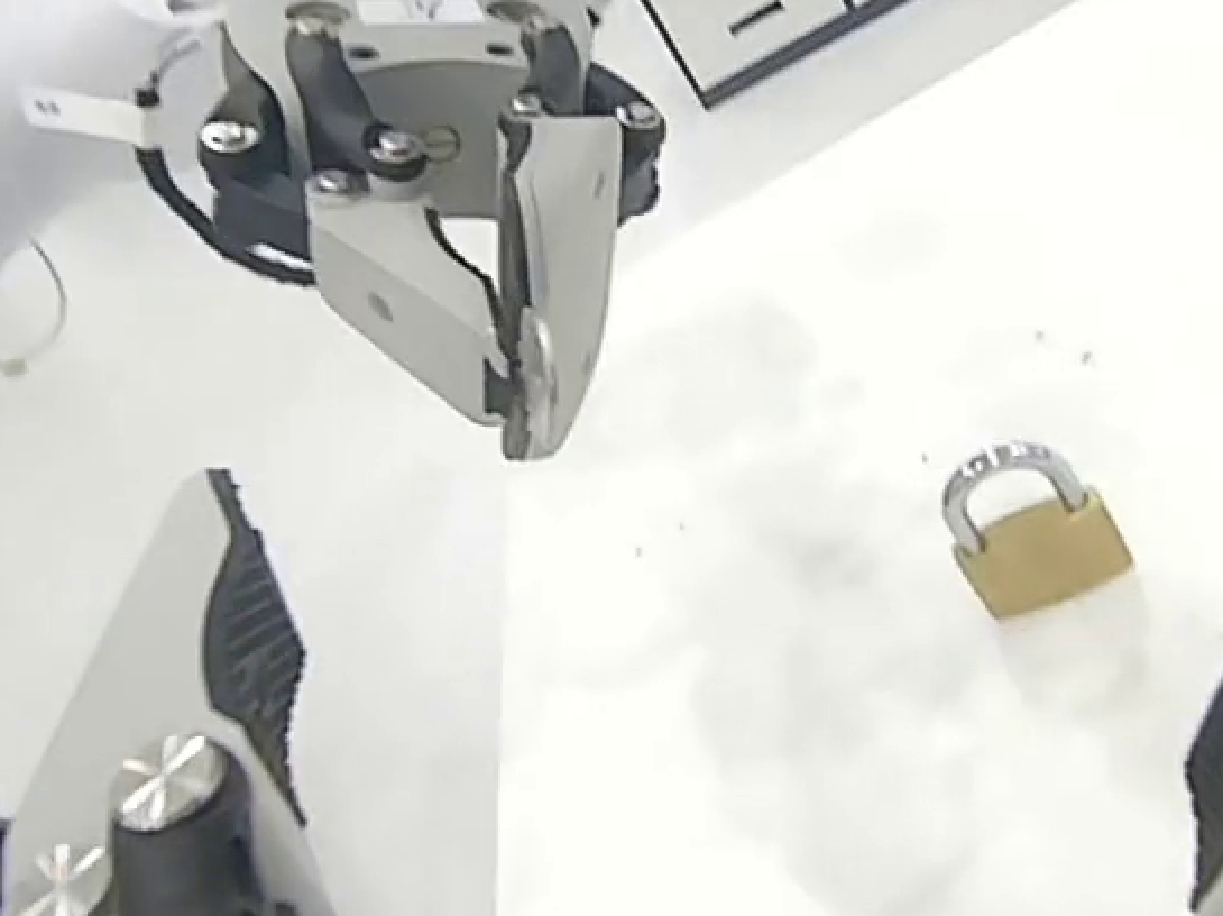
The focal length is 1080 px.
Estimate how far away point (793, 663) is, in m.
0.354
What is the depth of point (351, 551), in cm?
204.8
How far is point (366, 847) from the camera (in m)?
1.489
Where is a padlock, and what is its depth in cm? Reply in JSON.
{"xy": [1035, 544], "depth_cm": 30.6}
